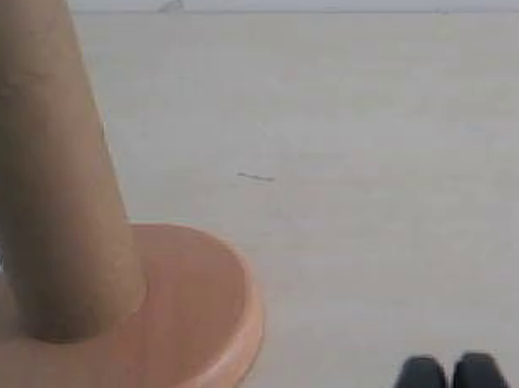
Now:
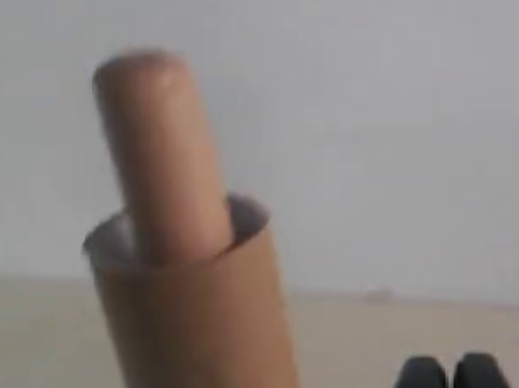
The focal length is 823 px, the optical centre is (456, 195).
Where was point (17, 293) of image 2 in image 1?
out of view
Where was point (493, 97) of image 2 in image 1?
out of view
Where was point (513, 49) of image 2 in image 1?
out of view
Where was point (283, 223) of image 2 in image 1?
out of view
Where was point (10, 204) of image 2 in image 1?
out of view
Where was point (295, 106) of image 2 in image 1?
out of view
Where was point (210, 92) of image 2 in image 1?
out of view
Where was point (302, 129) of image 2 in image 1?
out of view
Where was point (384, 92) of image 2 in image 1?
out of view
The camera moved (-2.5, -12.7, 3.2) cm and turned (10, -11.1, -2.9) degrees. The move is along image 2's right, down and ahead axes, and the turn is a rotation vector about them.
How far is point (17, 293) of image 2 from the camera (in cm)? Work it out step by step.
Match in image 1: out of view, so can't triangulate
Depth by eye ≈ 73.7 cm
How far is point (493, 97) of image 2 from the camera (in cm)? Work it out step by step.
Match in image 1: out of view, so can't triangulate
Depth by eye ≈ 57.8 cm
